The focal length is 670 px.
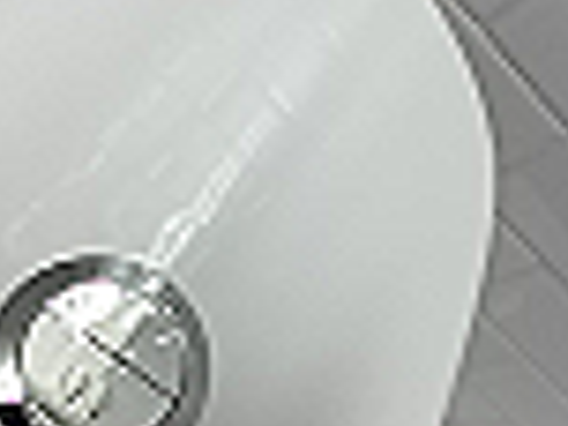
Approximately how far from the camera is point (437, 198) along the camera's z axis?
264 mm

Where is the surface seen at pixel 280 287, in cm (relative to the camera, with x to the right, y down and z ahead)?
(-0.1, 2.5, 22.2)

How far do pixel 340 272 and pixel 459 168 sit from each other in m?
0.077

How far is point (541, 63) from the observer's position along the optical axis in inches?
14.02

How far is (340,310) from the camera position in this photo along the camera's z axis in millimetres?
227

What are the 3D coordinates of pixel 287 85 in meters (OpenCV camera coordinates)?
(0.001, -0.046, 0.248)

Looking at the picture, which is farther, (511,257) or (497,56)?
(511,257)

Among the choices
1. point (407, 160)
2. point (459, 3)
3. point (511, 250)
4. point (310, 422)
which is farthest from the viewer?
point (511, 250)

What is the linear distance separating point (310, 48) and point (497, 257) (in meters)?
0.260

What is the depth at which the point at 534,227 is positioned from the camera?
0.426 metres

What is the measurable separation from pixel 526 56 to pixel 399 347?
0.199m

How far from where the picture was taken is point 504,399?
1.869ft

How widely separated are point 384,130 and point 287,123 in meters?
0.042

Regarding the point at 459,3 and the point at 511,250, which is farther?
the point at 511,250

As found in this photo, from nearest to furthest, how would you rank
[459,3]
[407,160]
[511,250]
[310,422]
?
[310,422]
[407,160]
[459,3]
[511,250]

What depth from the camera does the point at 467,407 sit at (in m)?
0.604

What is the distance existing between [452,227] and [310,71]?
8.2 cm

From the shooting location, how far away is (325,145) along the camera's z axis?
24.7cm

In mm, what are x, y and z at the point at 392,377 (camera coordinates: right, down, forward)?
(38, 57, 229)

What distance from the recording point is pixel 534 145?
1.271ft

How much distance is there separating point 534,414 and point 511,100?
312 millimetres

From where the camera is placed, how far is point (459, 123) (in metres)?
0.281
